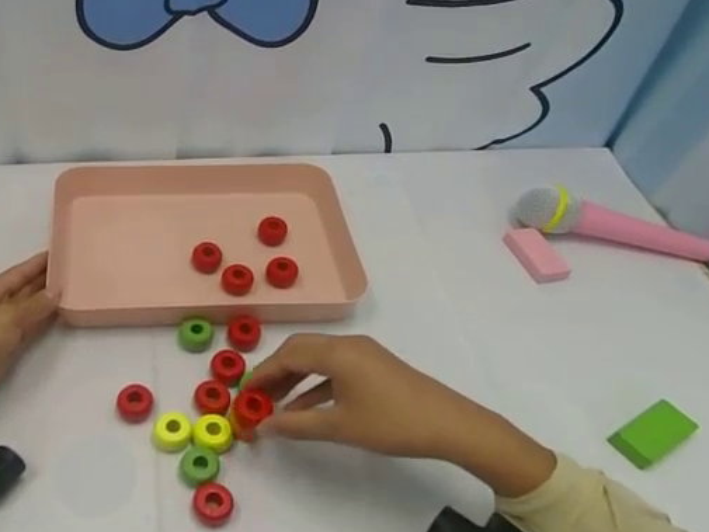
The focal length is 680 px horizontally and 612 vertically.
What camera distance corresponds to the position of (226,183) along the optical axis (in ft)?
2.131

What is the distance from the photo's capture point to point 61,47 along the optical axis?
1.822 ft

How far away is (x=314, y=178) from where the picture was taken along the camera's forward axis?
671 mm

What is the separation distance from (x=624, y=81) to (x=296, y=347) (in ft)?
1.685

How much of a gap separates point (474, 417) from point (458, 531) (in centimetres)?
8.1

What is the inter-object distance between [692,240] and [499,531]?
0.417 m

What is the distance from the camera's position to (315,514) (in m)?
0.499

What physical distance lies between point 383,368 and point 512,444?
0.081 m

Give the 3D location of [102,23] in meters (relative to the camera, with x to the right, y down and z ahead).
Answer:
(-0.215, -0.236, 0.550)

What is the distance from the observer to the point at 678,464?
1.952 ft

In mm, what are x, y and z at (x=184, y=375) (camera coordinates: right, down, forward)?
(-133, 97, 542)

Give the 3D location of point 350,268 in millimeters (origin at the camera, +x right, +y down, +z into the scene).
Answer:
(-5, 2, 650)

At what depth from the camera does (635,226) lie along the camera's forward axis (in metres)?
0.740

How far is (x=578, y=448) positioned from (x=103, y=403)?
1.166 feet

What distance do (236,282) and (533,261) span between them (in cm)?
28.4

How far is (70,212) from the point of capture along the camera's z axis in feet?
1.951

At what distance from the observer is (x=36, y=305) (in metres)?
0.488

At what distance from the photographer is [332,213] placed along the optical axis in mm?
669
